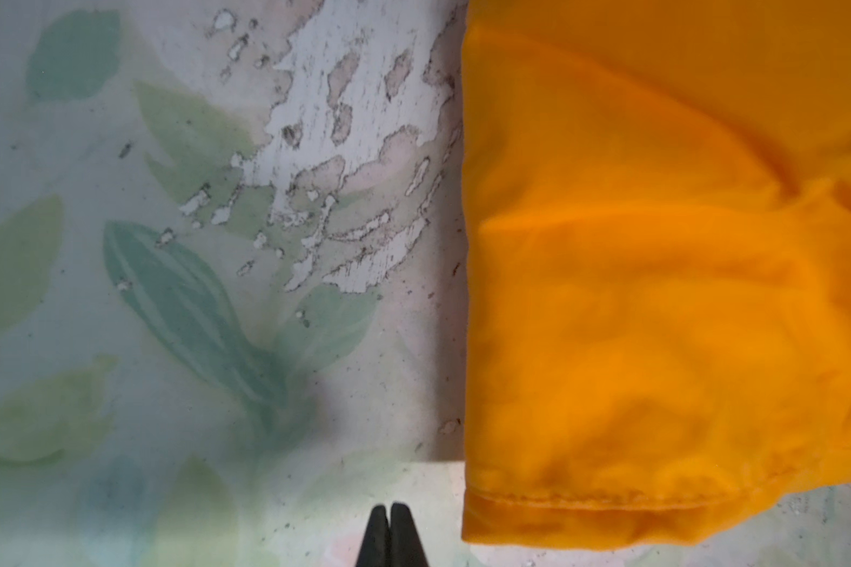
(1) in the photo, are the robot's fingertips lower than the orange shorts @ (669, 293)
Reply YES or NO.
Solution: YES
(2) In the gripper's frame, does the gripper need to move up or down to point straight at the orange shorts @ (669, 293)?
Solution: up
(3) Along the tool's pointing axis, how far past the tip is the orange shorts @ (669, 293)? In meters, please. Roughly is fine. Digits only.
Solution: 0.03
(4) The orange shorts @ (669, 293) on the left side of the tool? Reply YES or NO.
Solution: NO
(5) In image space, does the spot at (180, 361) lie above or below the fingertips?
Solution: above
